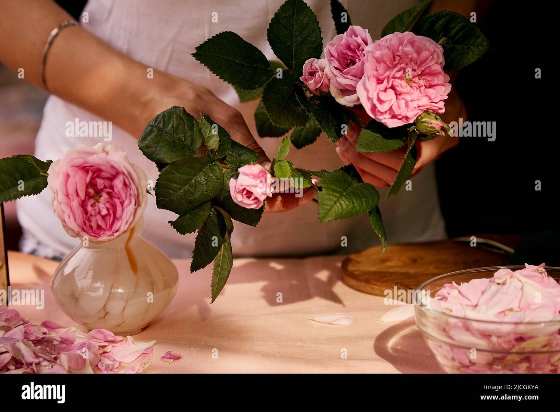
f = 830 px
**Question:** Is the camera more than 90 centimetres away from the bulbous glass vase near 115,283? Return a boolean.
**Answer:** False

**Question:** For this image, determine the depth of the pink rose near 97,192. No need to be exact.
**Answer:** 62 centimetres

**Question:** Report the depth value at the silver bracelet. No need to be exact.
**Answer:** 87 centimetres

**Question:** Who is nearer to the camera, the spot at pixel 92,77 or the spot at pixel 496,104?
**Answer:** The spot at pixel 92,77

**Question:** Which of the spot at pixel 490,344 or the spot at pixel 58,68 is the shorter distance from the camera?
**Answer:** The spot at pixel 490,344

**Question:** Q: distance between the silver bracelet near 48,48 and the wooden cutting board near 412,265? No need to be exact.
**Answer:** 44 centimetres

